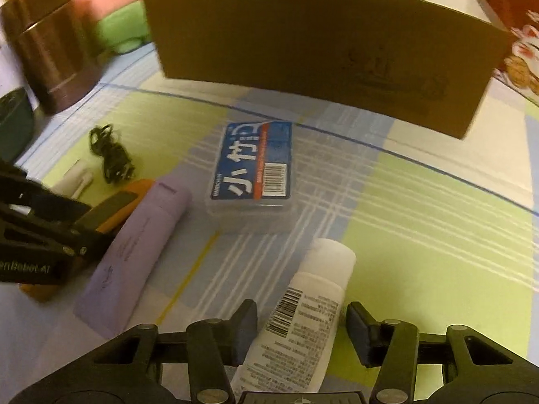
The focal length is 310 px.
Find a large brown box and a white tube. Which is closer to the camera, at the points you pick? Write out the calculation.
Large brown box: at (403, 42), depth: about 19.1 cm
White tube: at (287, 357), depth: about 11.8 cm
Depths: 11.8 < 19.1
Closer: white tube
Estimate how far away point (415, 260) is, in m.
0.187
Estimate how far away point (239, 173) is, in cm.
18.3
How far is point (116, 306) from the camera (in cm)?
15.6
